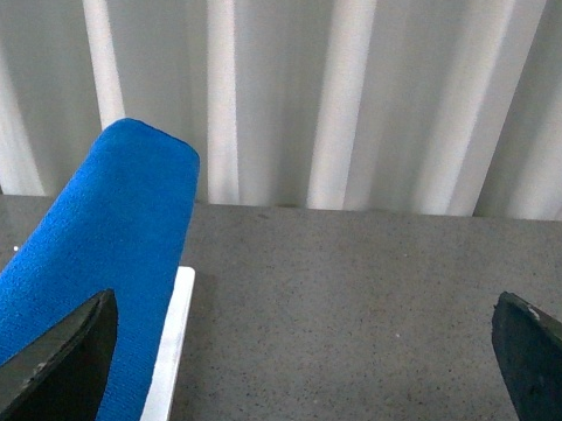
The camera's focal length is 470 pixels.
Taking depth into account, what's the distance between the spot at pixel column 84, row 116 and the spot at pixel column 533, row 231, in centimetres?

65

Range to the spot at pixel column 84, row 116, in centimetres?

63

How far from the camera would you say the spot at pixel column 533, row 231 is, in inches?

26

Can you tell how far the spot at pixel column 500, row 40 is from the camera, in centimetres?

54

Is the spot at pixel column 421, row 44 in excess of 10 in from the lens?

Yes

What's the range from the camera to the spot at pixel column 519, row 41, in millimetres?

550

